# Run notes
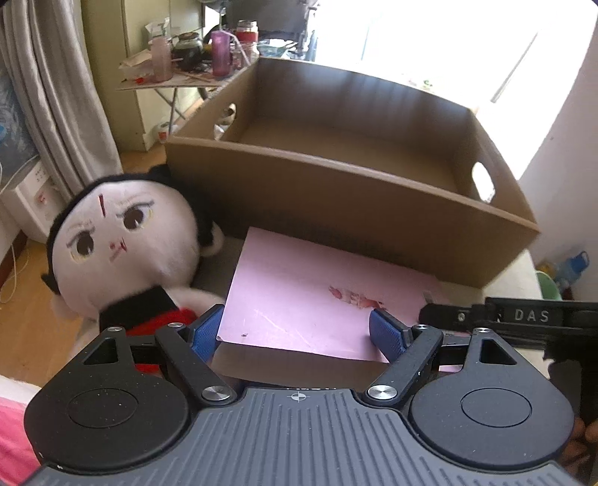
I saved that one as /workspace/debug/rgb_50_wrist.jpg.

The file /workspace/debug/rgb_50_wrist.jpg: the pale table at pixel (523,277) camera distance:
12.3 in
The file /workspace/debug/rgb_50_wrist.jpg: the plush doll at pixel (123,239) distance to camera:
6.7 in
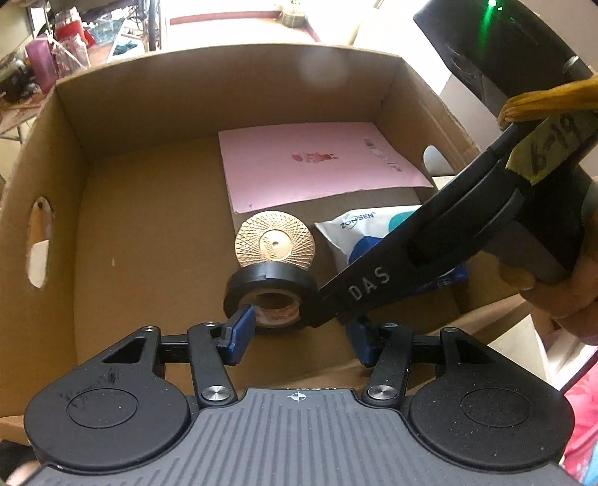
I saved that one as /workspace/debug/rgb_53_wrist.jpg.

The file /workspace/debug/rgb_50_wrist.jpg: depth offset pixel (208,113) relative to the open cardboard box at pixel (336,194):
1.7 in
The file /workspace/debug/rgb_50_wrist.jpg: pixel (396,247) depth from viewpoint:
10.7 in
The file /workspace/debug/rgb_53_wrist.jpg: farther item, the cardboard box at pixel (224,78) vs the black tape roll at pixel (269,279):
The cardboard box
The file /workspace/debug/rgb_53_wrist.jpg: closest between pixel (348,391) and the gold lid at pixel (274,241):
Pixel (348,391)
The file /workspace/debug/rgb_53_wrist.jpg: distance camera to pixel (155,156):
10.1 in
